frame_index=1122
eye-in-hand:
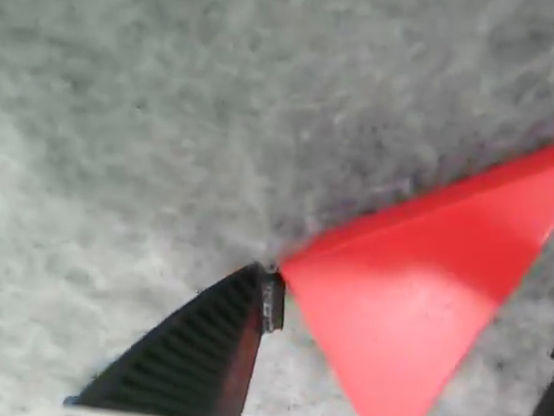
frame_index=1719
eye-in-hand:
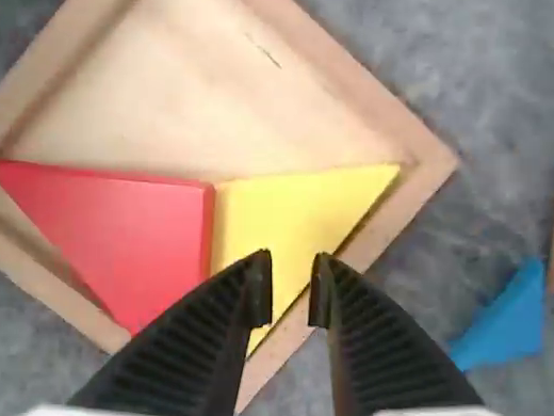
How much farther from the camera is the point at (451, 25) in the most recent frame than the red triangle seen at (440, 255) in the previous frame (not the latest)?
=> 0.052 m
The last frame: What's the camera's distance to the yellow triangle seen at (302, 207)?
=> approximately 0.155 m
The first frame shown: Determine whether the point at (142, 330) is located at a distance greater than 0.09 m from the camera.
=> yes
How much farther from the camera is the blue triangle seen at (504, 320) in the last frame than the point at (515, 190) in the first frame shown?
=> 0.069 m
